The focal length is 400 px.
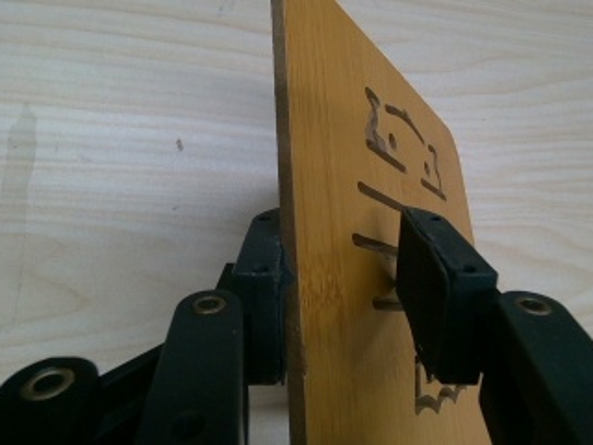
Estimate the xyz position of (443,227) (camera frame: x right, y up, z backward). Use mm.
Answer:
(34, -1, -93)

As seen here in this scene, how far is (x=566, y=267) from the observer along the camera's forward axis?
0.660 ft

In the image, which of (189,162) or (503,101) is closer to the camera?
(189,162)

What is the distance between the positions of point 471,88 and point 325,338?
196 millimetres

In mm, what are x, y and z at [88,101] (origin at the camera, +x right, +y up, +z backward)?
(-88, 52, -173)

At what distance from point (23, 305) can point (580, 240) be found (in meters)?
0.259

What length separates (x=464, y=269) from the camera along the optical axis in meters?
0.076

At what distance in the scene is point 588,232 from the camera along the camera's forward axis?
21.1 cm

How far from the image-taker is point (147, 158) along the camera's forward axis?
17.2cm

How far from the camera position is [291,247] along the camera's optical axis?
8.2cm

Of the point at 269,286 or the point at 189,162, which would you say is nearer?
the point at 269,286

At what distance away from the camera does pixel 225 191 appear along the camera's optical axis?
17.4 cm

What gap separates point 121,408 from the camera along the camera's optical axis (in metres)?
0.063

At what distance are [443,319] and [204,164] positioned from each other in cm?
12.8

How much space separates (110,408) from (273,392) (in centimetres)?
10.3

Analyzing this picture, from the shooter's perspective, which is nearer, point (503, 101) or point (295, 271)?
point (295, 271)

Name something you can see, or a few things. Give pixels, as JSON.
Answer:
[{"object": "carved wooden board", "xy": [354, 230]}]

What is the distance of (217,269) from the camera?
164 millimetres
